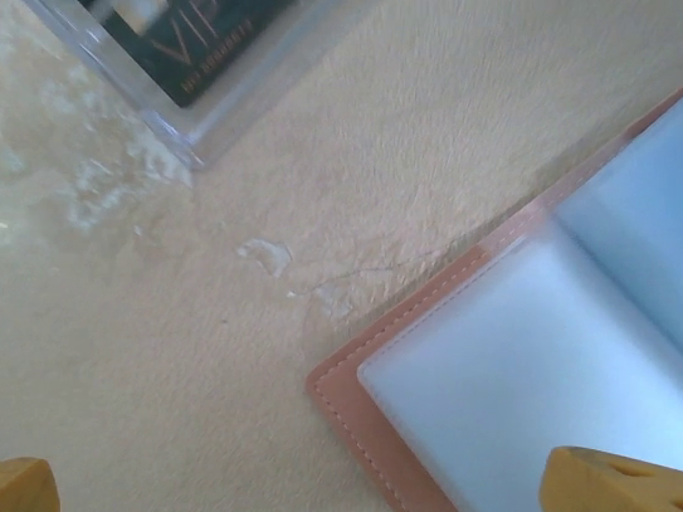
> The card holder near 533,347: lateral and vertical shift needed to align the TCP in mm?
right 57; up 10
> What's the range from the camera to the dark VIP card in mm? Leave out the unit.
123
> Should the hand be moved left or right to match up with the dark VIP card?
left
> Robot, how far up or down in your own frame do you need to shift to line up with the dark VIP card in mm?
up 76
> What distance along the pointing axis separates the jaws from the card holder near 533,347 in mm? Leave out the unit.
30
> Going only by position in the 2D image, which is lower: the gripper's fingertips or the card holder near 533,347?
the gripper's fingertips
